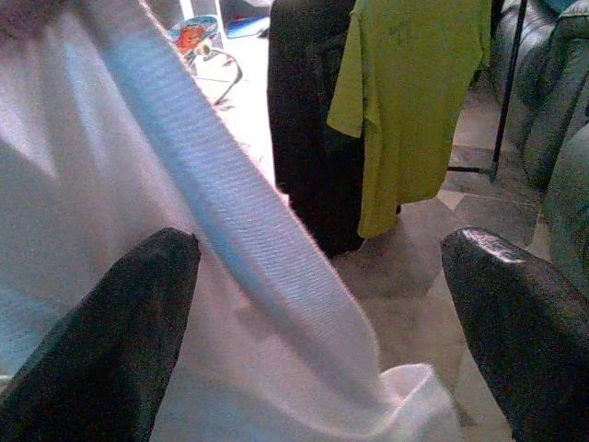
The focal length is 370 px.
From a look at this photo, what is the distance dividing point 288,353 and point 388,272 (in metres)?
0.900

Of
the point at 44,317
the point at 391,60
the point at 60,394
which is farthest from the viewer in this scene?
the point at 391,60

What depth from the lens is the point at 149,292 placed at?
70 mm

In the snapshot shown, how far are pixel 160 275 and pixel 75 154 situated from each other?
0.041 metres

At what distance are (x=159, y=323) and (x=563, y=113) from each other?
3.722ft

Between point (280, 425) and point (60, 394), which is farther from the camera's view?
point (280, 425)

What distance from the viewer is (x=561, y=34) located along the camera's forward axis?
2.966ft

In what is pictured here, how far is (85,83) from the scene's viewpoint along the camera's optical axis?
3.49 inches

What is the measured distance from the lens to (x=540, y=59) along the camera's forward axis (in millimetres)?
994

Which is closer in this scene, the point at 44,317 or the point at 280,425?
the point at 44,317

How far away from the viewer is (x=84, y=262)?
0.091m

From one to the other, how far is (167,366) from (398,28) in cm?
69.3

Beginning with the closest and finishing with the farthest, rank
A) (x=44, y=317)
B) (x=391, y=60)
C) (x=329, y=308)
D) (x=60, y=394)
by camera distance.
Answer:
(x=60, y=394)
(x=44, y=317)
(x=329, y=308)
(x=391, y=60)

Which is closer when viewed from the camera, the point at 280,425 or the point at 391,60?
the point at 280,425

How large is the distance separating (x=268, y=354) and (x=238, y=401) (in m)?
0.020

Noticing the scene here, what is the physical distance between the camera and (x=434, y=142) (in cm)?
83.4

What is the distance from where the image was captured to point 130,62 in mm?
85

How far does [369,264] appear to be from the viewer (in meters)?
1.000

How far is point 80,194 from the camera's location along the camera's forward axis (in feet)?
0.301

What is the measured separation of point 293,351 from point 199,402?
0.034m

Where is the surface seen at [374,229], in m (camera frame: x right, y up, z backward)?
(0.197, -0.030, -0.897)

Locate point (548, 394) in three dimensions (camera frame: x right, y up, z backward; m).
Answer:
(0.044, -0.030, -0.062)

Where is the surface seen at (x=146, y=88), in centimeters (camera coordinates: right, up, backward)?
(-3.5, 3.1, -8.7)
